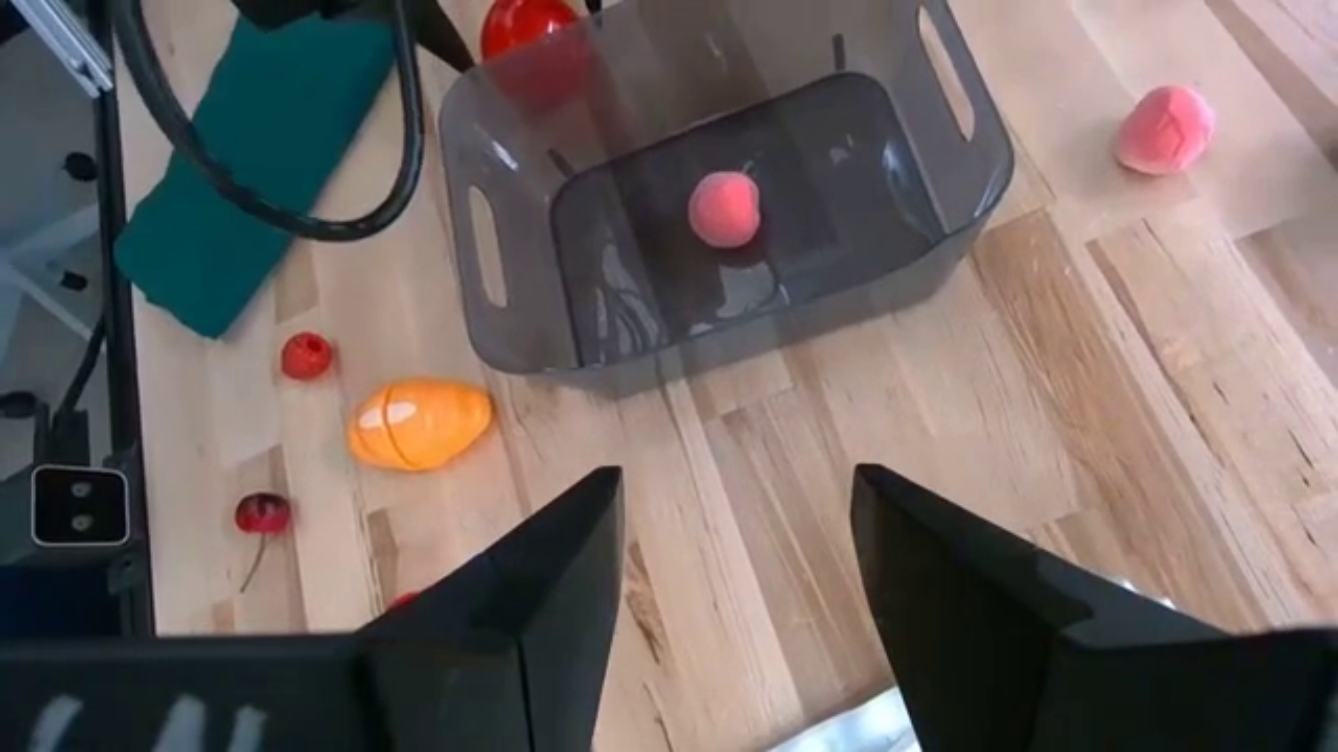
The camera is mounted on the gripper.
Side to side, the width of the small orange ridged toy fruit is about 4.3 centimeters.
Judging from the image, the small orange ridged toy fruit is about 6.3 centimeters long.
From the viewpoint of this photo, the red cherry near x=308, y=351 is 35.1 centimeters away.
